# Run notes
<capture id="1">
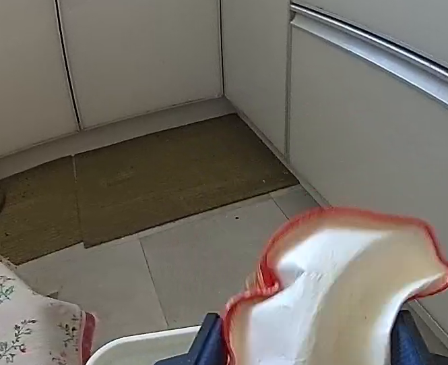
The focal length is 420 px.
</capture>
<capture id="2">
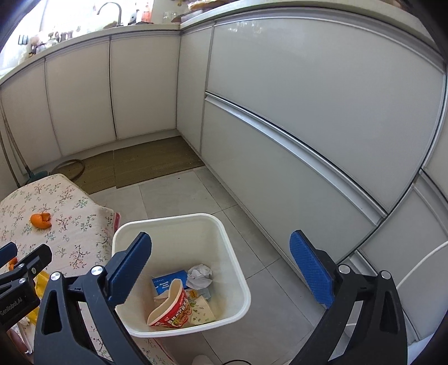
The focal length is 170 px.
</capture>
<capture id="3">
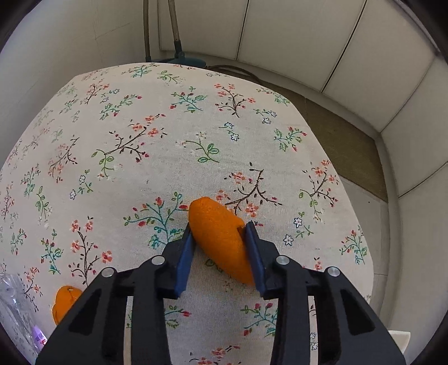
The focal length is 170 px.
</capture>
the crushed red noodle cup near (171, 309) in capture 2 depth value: 29 cm
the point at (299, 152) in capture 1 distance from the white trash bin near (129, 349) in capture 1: 55 cm
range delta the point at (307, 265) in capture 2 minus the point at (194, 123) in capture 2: -74 cm
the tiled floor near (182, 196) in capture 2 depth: 75 cm
